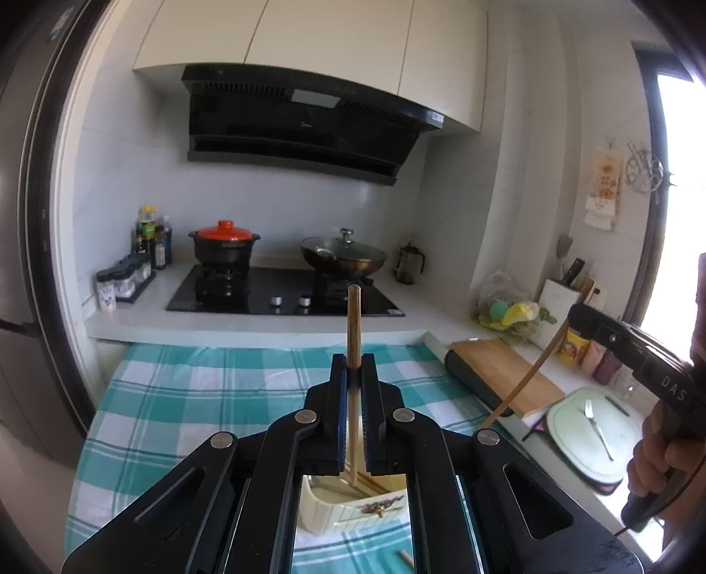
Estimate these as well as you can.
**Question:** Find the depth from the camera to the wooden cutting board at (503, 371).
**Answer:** 24.1 inches.

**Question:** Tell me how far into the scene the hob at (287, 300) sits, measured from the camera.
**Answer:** 33.4 inches.

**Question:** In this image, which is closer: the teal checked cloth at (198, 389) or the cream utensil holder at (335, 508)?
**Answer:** The cream utensil holder.

